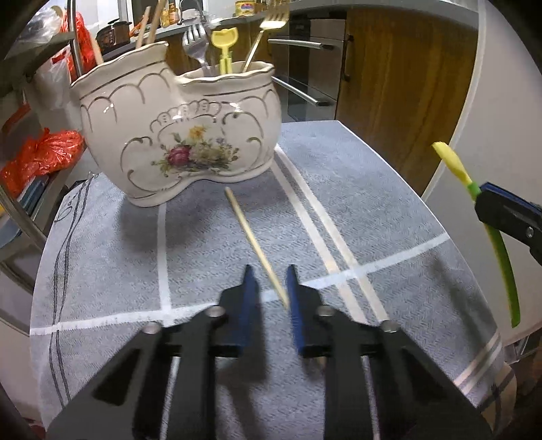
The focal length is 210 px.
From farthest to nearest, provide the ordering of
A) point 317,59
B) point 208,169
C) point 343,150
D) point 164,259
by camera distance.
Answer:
point 317,59, point 343,150, point 208,169, point 164,259

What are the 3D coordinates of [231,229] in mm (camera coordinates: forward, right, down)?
(153, -27, 6)

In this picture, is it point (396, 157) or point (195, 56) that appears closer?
point (195, 56)

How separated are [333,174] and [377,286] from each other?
0.373 ft

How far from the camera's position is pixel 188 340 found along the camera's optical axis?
62 mm

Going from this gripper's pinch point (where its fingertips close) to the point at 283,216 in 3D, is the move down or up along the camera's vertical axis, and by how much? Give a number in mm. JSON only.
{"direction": "up", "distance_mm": 40}

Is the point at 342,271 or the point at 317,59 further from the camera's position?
the point at 317,59

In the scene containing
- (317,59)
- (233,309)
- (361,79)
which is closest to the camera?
(233,309)

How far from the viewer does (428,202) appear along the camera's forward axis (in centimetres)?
26.2

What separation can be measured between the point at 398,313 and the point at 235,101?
0.587 feet

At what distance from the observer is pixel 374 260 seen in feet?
0.43

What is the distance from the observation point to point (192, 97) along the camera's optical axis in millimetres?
121

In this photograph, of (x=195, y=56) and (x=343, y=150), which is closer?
(x=195, y=56)

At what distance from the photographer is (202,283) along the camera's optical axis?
12.6 cm

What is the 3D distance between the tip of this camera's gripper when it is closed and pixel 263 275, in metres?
0.003

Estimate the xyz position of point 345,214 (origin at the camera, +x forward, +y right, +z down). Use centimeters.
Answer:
(15.9, 6.2, -0.7)

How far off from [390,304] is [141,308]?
0.16 m

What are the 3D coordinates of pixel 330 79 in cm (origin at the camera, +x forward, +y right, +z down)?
(53.2, 20.1, -45.8)

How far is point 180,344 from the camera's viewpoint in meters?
0.06

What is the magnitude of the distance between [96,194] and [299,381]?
268 millimetres

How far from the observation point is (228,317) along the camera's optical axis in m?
0.08

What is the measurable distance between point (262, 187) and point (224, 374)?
0.15 meters

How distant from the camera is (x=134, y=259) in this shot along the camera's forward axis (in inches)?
5.33

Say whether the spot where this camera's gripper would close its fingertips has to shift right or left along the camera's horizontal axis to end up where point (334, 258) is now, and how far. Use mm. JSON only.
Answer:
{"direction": "right", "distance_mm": 45}

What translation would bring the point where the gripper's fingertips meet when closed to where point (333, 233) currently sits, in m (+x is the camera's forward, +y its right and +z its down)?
(0.018, 0.049, -0.027)

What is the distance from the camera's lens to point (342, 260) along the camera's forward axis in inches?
5.28

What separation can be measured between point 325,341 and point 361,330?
16 millimetres
